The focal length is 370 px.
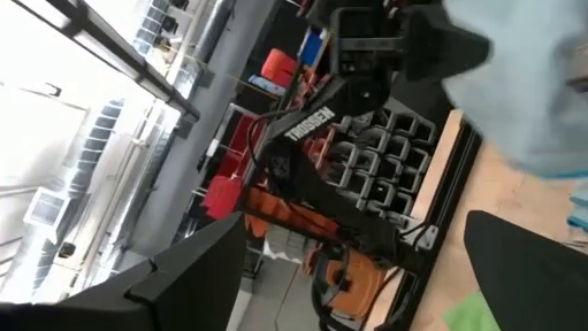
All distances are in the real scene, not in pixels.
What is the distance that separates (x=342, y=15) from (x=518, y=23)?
132mm

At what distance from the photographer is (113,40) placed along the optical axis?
2.31 m

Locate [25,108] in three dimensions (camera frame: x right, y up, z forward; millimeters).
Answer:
(-2169, 464, 3147)

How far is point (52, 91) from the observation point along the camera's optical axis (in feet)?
10.86

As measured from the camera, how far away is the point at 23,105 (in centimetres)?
310.1

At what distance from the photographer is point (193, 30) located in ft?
14.36

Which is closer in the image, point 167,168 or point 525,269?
point 525,269

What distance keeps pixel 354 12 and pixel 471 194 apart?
56.1 cm

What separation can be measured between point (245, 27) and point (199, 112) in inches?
47.34

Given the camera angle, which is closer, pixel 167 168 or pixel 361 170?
pixel 361 170

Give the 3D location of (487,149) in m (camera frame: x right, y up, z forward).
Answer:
(0.396, 0.032, 0.732)

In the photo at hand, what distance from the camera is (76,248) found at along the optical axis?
14.151 ft

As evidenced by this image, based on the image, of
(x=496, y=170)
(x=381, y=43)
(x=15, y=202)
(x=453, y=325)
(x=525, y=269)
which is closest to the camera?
(x=525, y=269)

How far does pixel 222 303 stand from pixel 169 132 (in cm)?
494.5

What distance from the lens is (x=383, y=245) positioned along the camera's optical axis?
723 millimetres

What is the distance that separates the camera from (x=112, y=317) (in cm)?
5.1

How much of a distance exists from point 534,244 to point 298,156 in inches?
20.40

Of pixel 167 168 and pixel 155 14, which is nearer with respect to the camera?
pixel 155 14

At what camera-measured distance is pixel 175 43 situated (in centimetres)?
432.4

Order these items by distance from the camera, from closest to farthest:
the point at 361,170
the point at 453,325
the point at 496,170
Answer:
the point at 453,325, the point at 496,170, the point at 361,170

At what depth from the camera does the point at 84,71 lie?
141.56 inches

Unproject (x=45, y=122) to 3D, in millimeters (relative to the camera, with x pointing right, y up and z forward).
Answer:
(-2199, 385, 3434)
